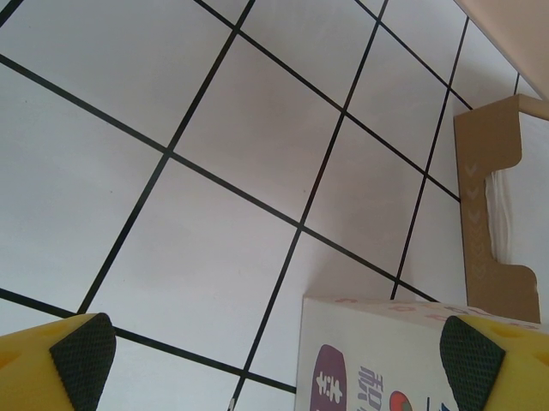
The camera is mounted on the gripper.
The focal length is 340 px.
**Work out how far the brown cardboard holder located at (489,215) is from the camera's viewpoint. (Unit: centimeters)**
About 29.3 cm

**Work out how far the surface at (406,207) is from the camera's viewpoint. (Unit: centimeters)**
About 28.5 cm

**Work out how far the surface at (328,300) is from the camera's viewpoint. (Unit: centimeters)**
About 21.6 cm

**Work out how far the surface at (155,337) is from the camera's viewpoint. (Unit: centimeters)**
About 18.5 cm

